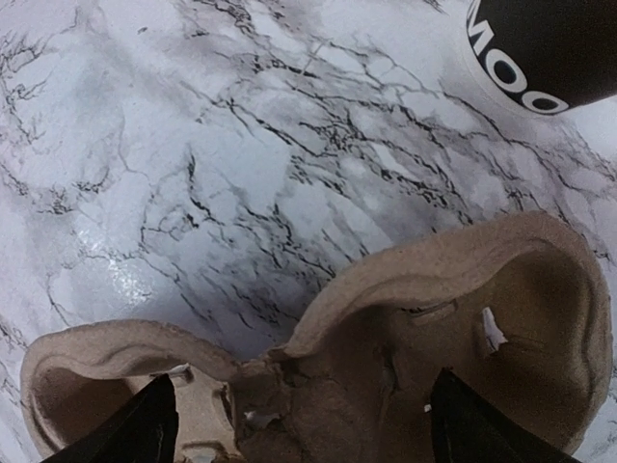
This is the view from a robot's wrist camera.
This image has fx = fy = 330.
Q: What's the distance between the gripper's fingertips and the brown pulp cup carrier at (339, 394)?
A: 0.014m
